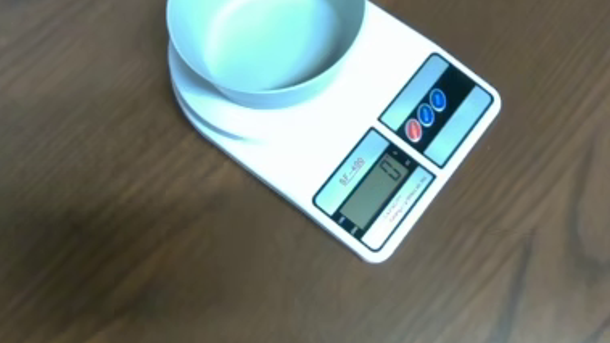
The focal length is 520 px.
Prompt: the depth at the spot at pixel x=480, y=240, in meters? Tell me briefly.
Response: Depth: 0.345 meters.

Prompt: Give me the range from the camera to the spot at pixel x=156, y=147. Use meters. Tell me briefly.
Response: The camera is 0.383 meters from the spot at pixel x=156, y=147.

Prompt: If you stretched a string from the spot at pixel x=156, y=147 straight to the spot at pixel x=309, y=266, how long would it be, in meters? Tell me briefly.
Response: They're about 0.141 meters apart.

